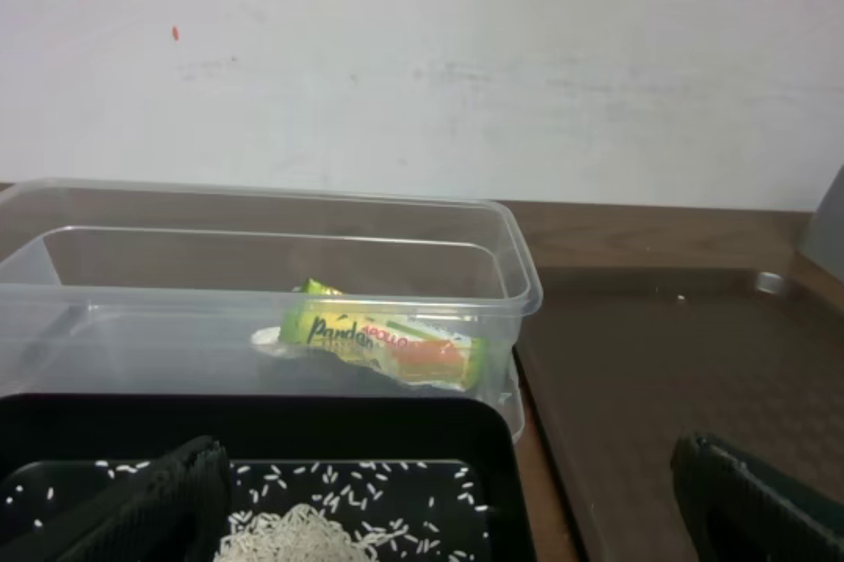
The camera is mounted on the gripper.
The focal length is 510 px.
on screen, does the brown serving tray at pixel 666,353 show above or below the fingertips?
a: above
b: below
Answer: a
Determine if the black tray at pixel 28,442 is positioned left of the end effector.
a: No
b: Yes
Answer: b
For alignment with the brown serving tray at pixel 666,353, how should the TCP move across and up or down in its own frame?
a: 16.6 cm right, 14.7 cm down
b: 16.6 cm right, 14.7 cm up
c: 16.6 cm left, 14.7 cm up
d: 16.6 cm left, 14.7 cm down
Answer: a
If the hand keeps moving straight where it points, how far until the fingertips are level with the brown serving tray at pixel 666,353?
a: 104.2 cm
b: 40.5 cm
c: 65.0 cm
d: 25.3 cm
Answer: d
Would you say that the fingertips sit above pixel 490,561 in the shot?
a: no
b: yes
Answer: b
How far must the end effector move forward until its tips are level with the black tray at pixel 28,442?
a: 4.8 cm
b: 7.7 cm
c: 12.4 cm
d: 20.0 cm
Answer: c
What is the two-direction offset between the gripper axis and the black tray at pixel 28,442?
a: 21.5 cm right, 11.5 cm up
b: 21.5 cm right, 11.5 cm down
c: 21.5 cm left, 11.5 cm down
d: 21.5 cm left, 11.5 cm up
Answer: c
